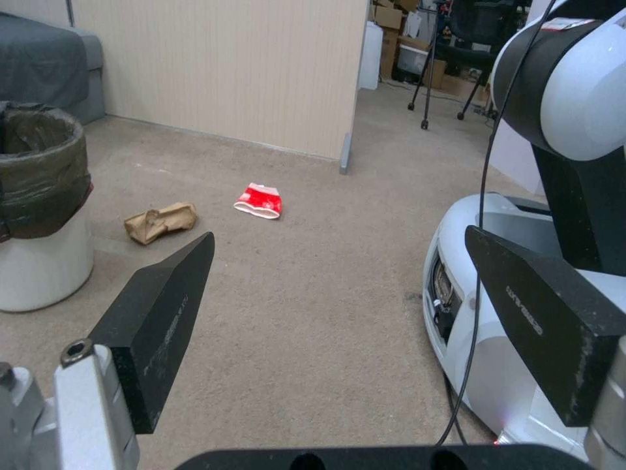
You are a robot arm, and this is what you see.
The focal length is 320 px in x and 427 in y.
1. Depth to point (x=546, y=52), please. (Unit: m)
approximately 0.50m
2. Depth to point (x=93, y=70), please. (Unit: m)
approximately 1.45m
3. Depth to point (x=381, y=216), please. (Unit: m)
approximately 1.22m
